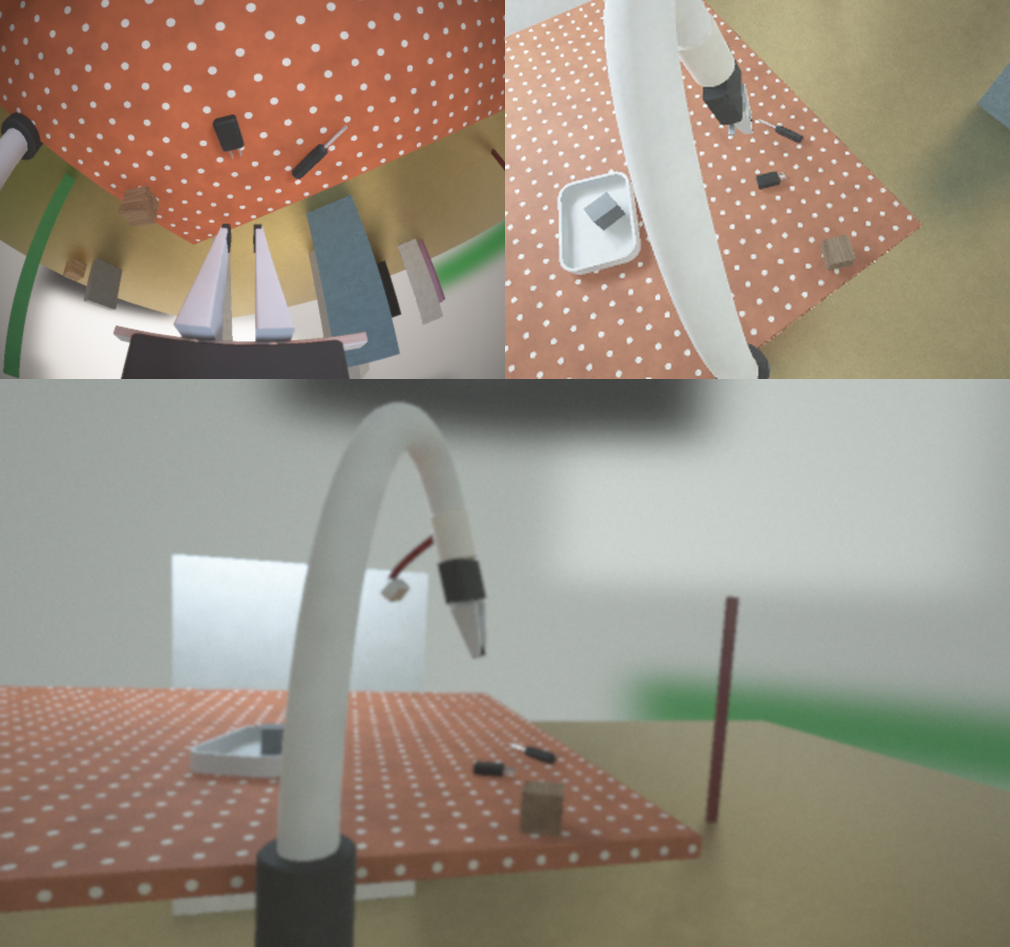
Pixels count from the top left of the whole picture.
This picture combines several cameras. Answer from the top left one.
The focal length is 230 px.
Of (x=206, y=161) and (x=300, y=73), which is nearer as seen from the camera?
(x=300, y=73)

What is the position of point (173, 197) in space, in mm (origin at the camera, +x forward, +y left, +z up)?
(399, 142, -12)

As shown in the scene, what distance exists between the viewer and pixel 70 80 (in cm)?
21.5

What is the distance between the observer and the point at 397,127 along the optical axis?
0.304m

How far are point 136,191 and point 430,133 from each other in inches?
20.54

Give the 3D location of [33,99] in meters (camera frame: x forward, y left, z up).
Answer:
(0.216, 0.329, 0.142)

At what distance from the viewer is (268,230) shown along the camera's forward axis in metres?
2.084

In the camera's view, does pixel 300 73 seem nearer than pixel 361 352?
Yes

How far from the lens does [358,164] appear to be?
364 mm

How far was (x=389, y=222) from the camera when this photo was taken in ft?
7.025

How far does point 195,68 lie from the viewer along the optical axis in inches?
9.38

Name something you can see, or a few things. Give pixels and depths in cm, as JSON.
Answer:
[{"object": "charger", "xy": [229, 133], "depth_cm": 29.0}, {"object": "screwdriver", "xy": [314, 158], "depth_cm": 32.5}, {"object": "block", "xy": [139, 206], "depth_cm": 34.2}]

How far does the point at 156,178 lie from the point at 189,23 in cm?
24.5

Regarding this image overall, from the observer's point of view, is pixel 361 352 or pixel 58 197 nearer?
pixel 361 352

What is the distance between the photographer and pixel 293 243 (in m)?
2.312

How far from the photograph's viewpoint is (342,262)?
4.899 ft

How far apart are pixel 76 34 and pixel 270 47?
0.236 metres

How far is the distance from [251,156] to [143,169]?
0.176 m
